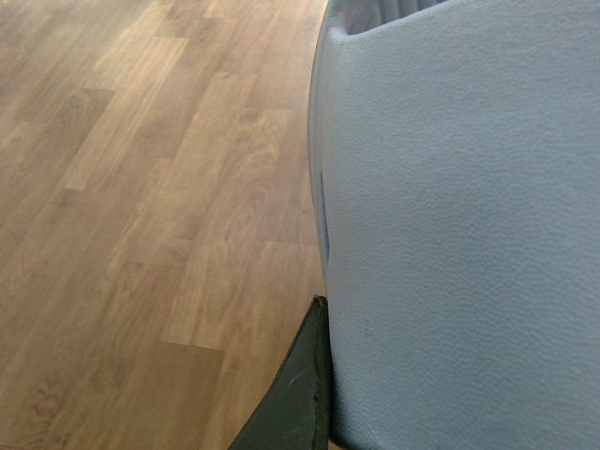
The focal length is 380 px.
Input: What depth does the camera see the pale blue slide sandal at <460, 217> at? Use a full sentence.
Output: The pale blue slide sandal at <460, 217> sits 0.060 meters from the camera.
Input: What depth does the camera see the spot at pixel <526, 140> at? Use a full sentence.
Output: The spot at pixel <526, 140> sits 0.057 meters from the camera.
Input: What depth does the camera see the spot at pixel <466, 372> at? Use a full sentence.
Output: The spot at pixel <466, 372> sits 0.061 meters from the camera.
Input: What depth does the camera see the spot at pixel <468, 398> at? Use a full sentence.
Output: The spot at pixel <468, 398> sits 0.060 meters from the camera.
